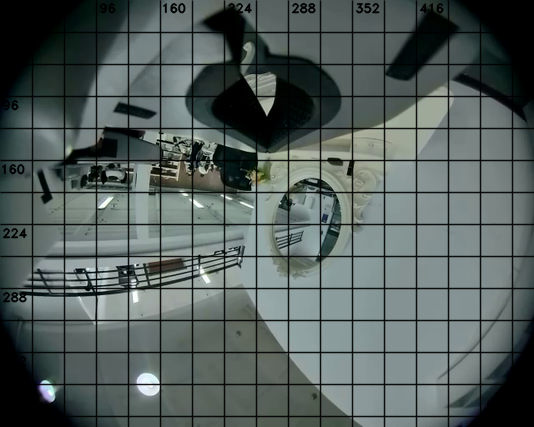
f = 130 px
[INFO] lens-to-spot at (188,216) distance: 140.7 in
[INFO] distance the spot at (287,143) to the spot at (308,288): 32.2 in
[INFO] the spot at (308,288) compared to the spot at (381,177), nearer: the spot at (381,177)
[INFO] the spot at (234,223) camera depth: 147.7 in
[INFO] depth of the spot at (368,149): 15.8 in
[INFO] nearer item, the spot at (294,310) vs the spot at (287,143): the spot at (287,143)
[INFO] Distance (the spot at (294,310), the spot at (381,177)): 37.8 in
